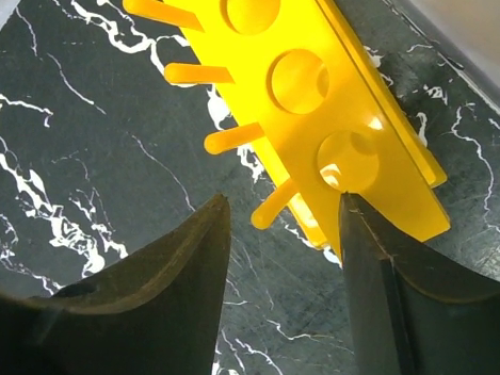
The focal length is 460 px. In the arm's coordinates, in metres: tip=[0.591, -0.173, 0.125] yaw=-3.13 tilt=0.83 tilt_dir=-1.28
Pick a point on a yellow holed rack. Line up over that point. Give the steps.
Yellow holed rack: at (271, 42)
Where the gripper would land: (329, 154)
Gap right in the image: about -0.001 m
Gap up in the image: about 0.050 m
Image right, in the arm's axes = (cos(yaw), sin(yaw)) = (cos(-3.13), sin(-3.13)) = (-1.000, -0.012)
Image up, in the arm's axes = (-sin(yaw), cos(yaw)) = (0.012, -1.000)
Move = gap right * image right + gap up * image up = -0.001 * (-1.000, -0.012) + 0.050 * (0.012, -1.000) = (0.002, -0.050) m
New position = tip + move = (0.591, -0.173) + (0.002, -0.050) = (0.593, -0.223) m
Length of the move = sqrt(0.002^2 + (-0.050)^2) = 0.050 m
Lined up to begin with (within 0.02 m)? 0.050 >= 0.02, so no
